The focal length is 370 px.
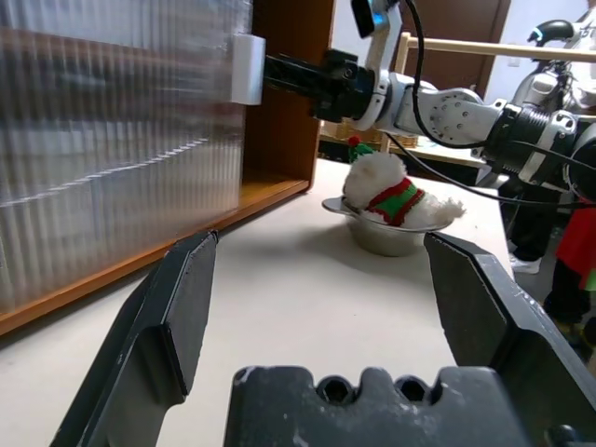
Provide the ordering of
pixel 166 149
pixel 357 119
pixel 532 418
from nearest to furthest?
pixel 532 418 < pixel 166 149 < pixel 357 119

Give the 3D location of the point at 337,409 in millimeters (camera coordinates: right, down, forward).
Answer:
(6, 28, 56)

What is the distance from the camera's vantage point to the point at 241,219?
1.460ft

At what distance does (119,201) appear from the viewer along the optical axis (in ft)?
0.83

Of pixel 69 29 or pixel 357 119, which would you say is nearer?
pixel 69 29

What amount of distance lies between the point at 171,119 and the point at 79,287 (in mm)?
138

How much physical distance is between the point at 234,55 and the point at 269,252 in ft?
0.61

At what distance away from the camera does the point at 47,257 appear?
220 millimetres

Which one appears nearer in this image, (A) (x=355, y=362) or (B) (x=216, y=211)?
(A) (x=355, y=362)

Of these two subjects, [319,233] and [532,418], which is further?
[319,233]

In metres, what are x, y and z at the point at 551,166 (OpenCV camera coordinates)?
(0.234, -0.053, 0.333)

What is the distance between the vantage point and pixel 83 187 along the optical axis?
0.748ft

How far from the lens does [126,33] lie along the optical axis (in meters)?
0.23

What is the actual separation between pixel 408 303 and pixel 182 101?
24.5 cm

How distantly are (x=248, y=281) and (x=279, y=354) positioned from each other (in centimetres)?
9.3

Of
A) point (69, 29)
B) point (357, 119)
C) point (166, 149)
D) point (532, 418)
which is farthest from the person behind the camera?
point (357, 119)

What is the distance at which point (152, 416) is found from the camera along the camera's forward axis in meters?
0.07

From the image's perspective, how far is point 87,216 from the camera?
23.5cm

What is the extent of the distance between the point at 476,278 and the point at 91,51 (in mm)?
237

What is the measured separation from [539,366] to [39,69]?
246 millimetres

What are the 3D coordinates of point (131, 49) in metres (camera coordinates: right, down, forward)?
(-0.107, -0.113, 0.234)

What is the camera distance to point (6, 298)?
0.21 m

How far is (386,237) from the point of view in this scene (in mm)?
367
